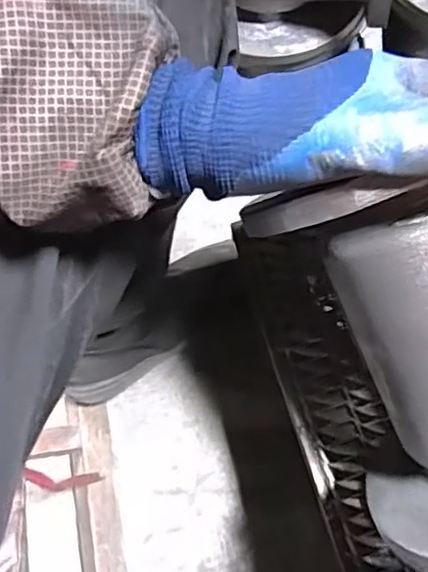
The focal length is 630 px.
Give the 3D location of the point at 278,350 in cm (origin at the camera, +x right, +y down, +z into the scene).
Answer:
(4.9, 4.7, 47.4)

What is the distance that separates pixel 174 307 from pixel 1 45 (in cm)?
37.5

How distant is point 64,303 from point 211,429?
34.2 cm

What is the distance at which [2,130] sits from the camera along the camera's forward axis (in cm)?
24.9

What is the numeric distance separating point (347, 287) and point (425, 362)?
0.171ft

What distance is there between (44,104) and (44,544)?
52.3 cm

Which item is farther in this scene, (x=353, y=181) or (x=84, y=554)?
(x=84, y=554)

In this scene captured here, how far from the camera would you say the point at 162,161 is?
25.9cm

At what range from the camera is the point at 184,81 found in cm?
25.3

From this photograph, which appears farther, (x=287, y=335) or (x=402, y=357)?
(x=287, y=335)

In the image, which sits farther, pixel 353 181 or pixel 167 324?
pixel 167 324

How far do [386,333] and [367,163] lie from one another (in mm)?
110

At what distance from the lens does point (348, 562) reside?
0.432 metres

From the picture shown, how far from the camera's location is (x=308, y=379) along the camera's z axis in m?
0.471

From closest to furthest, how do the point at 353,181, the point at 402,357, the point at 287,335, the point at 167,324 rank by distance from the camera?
the point at 353,181
the point at 402,357
the point at 287,335
the point at 167,324

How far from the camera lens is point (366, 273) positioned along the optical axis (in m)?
0.299

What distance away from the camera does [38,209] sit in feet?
0.882

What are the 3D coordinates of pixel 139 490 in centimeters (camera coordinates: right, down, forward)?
(-6.9, 19.7, 66.3)

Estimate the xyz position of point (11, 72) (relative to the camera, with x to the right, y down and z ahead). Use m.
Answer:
(-0.078, -0.084, 0.247)

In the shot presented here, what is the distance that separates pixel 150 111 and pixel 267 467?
1.538 ft

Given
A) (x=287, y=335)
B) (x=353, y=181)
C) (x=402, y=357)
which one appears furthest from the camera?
(x=287, y=335)

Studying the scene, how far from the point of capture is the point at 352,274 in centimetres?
30.6

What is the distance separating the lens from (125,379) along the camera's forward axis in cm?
63.4
